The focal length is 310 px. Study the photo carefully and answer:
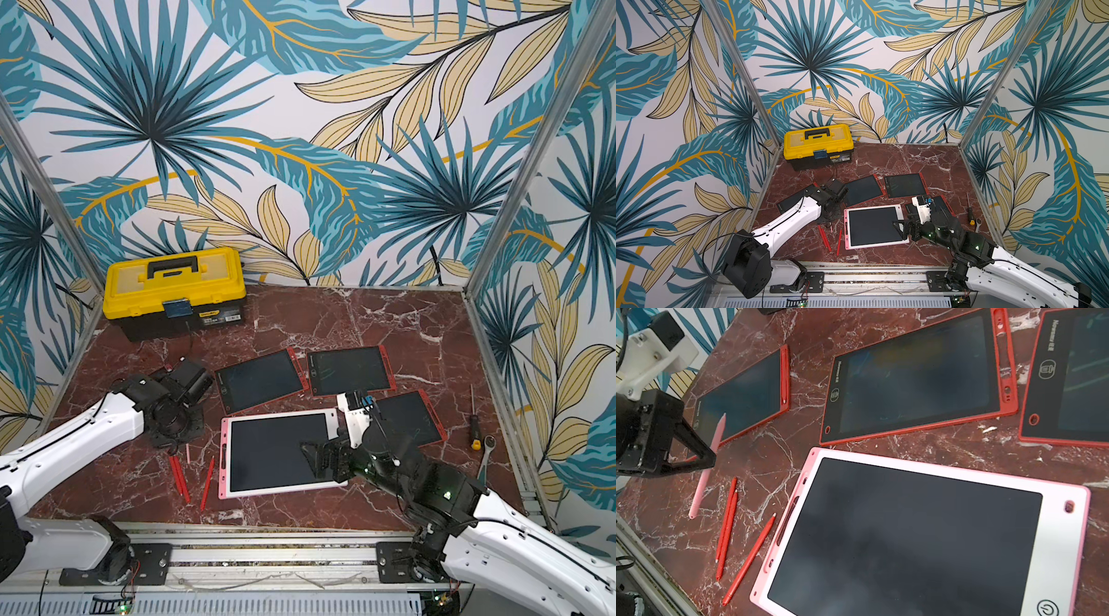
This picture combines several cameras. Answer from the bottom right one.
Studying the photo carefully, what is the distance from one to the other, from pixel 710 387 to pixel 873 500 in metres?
0.45

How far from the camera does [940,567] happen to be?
27.5 centimetres

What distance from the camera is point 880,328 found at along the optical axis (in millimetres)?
455

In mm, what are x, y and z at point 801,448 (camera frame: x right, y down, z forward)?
(-85, -18, 418)

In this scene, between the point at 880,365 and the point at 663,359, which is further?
the point at 880,365

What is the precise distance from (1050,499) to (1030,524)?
2.5cm

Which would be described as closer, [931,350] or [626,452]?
[626,452]

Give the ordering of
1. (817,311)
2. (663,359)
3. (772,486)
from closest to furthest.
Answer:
(663,359) < (772,486) < (817,311)

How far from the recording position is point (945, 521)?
29.2 centimetres

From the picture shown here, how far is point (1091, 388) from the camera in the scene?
29.4 centimetres

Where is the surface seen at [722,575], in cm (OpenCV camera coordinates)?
(-18.0, 13.5, 37.6)

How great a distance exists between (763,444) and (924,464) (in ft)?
0.81

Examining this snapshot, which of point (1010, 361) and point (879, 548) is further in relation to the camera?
point (1010, 361)

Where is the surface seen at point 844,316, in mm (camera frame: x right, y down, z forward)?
(-33, -217, 509)

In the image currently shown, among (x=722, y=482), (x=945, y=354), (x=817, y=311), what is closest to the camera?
(x=945, y=354)

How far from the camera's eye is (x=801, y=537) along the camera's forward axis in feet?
1.14

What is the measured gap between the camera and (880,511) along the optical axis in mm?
322

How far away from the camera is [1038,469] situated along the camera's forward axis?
284 mm

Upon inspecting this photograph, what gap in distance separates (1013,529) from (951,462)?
0.266 feet

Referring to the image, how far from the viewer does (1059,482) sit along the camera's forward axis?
0.885ft

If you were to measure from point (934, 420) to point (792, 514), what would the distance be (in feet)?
0.63

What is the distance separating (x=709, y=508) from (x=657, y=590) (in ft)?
0.43

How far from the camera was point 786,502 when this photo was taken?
38.5cm
